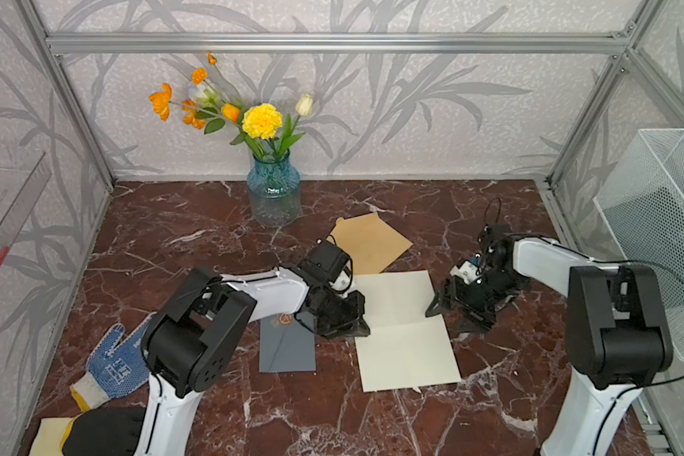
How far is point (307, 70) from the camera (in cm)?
104.3
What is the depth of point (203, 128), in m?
1.014
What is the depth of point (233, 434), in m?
0.832
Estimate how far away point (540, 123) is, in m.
1.151
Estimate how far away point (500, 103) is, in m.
1.113
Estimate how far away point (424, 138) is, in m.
1.188
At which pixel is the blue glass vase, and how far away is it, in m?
(274, 186), 1.051 m
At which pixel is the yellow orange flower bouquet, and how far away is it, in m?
(206, 103), 1.030 m
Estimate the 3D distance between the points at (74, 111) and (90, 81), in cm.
8.1
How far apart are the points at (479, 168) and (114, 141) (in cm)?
95.7
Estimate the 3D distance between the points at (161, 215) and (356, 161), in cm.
51.6
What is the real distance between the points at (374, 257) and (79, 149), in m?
0.757
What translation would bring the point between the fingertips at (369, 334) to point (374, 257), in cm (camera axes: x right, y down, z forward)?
2.6, -14.6, 12.9
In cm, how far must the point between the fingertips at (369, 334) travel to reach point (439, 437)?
22.0
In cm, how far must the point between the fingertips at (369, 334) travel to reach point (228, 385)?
29.2
